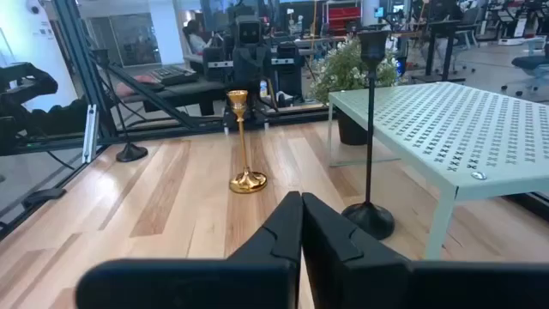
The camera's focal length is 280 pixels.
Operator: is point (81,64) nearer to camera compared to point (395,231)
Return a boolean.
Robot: false
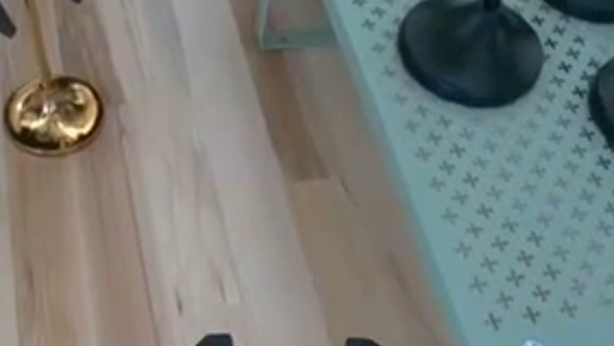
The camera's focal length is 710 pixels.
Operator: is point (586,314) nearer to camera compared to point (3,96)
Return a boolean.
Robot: true
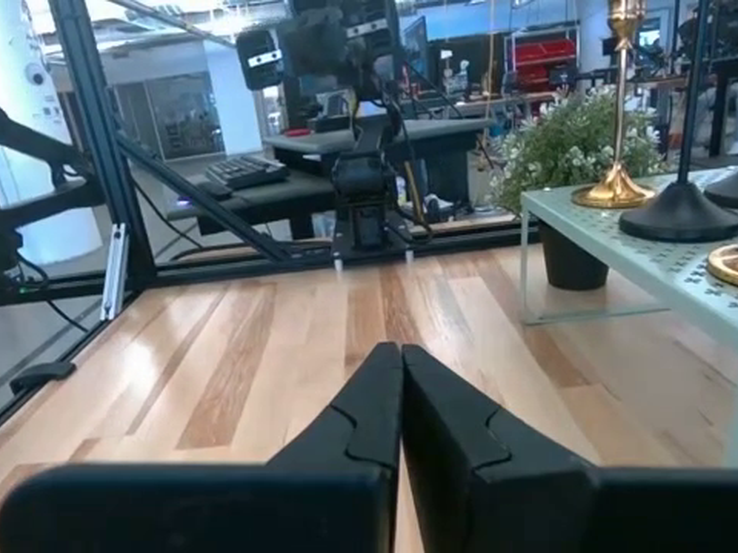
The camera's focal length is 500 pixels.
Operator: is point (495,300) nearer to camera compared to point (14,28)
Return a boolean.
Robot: true
